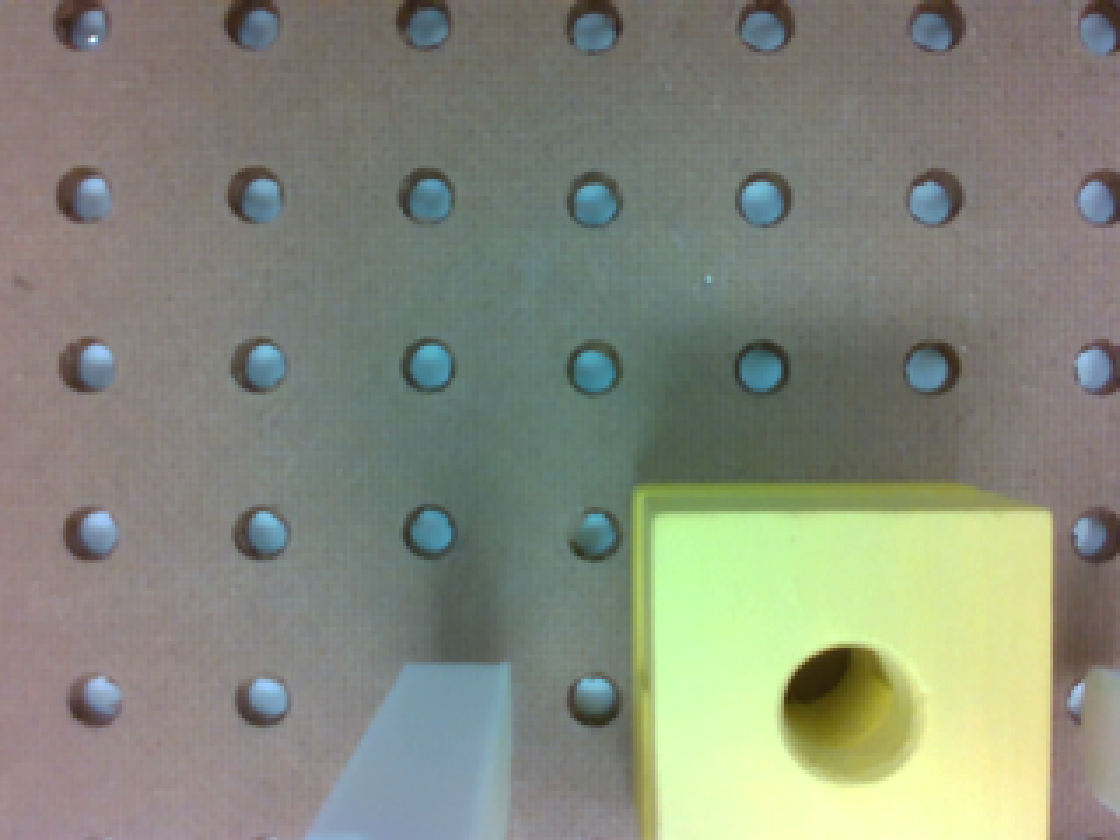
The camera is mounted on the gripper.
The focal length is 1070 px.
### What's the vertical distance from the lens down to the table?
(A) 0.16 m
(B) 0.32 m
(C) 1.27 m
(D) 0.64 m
(A)

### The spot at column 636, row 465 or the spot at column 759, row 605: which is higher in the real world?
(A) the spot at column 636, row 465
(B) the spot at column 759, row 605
(B)

